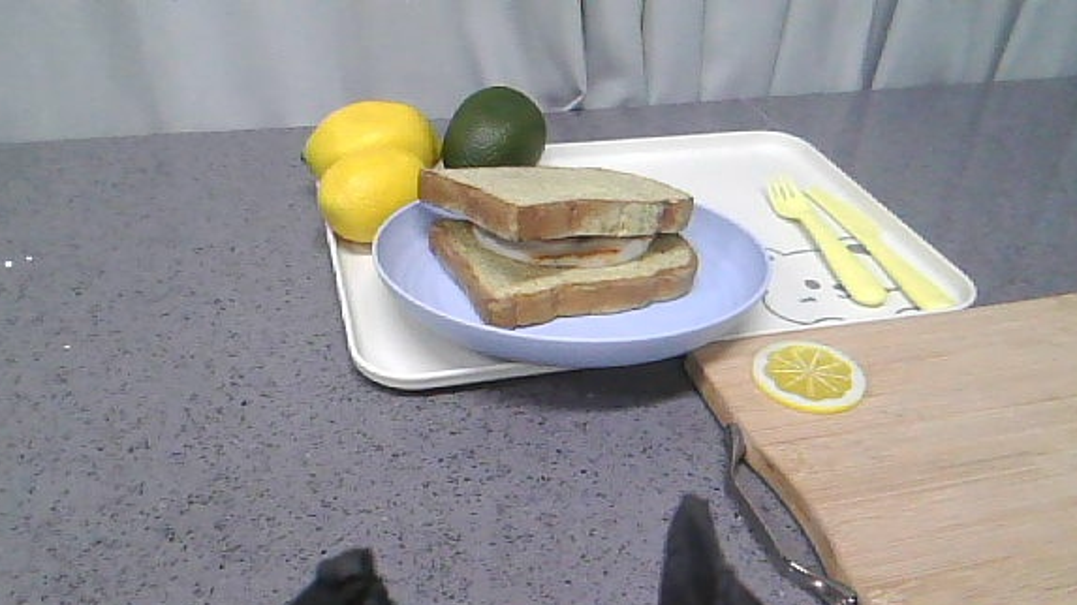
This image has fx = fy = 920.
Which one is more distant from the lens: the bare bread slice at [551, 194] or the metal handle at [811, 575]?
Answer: the bare bread slice
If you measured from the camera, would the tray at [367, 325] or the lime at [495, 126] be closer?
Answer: The tray is nearer the lens.
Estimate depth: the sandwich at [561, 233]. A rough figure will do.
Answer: It's about 48 cm away.
